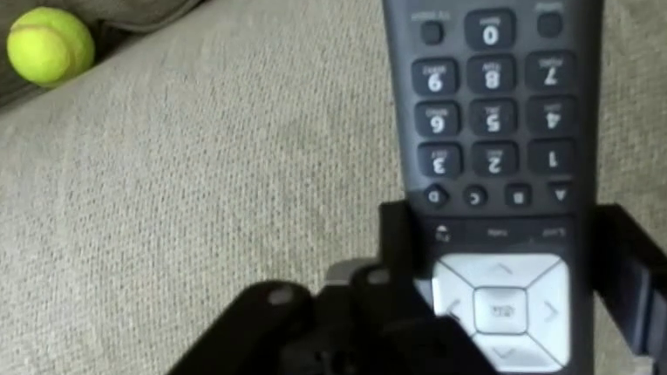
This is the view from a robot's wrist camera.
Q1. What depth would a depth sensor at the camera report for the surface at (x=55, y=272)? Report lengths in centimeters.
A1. 33.3 cm

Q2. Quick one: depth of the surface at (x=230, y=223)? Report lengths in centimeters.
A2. 30.8 cm

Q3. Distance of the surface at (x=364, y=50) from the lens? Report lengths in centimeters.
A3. 30.7 cm

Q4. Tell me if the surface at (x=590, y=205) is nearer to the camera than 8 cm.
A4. no

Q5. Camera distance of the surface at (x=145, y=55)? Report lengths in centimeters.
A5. 39.0 cm

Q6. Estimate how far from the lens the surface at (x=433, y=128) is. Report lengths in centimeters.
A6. 14.0 cm

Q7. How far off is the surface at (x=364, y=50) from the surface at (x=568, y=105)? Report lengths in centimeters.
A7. 18.5 cm

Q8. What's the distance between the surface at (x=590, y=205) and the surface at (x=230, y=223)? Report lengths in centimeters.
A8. 19.7 cm

